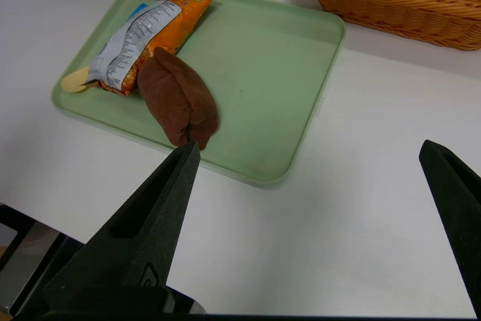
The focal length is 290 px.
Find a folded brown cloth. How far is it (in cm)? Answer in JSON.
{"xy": [178, 100], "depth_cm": 32.1}
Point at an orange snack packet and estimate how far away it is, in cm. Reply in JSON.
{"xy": [144, 37], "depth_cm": 37.9}
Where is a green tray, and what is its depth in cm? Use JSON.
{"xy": [272, 89], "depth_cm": 38.9}
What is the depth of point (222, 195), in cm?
35.1
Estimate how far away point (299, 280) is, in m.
0.309
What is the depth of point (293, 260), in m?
0.317
